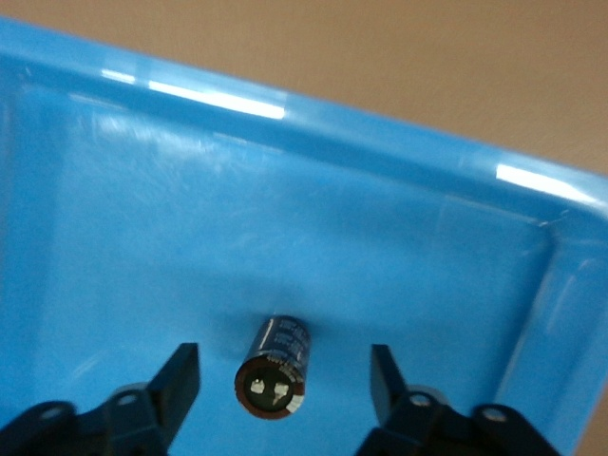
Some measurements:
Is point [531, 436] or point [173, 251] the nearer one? point [531, 436]
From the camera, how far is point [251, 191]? approximately 18.7cm
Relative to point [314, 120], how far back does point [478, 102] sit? approximately 2.5cm
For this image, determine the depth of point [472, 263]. approximately 18.7cm
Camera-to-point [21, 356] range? approximately 21.4cm
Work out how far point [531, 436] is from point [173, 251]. approximately 17.0cm
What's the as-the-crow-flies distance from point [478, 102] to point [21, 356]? approximately 28.5cm
